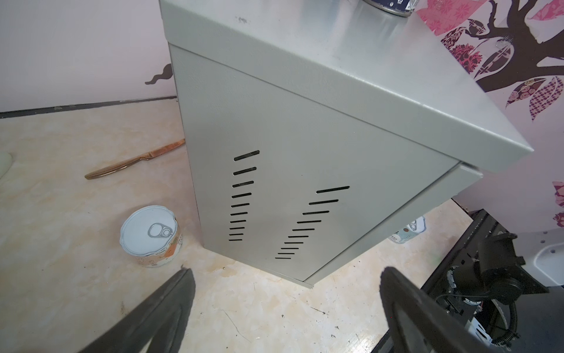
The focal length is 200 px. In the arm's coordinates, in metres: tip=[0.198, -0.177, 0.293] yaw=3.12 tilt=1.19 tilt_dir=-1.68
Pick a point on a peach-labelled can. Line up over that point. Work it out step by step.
Peach-labelled can: at (151, 237)
Spot straight below the gripper: (243, 330)
Error right in the picture ~ -0.153 m
Error up in the picture ~ 0.100 m
Picture right, in the arm's axes = (cos(yaw), sin(yaw)) = (cos(3.12), sin(3.12)) = (-1.000, 0.022)
Picture up, in the arm's axes = (-sin(yaw), cos(yaw)) = (-0.022, -1.000)
Move = error right * picture right + error up * picture up = -0.153 * (-1.000, 0.022) + 0.100 * (-0.022, -1.000) = (0.151, -0.103) m
Target = tip + move = (0.198, -0.177) + (0.151, -0.103) = (0.349, -0.280) m
Length of the move = sqrt(0.151**2 + (-0.103)**2) = 0.183 m
Lined up before the move (within 0.02 m)? 0.183 >= 0.02, so no
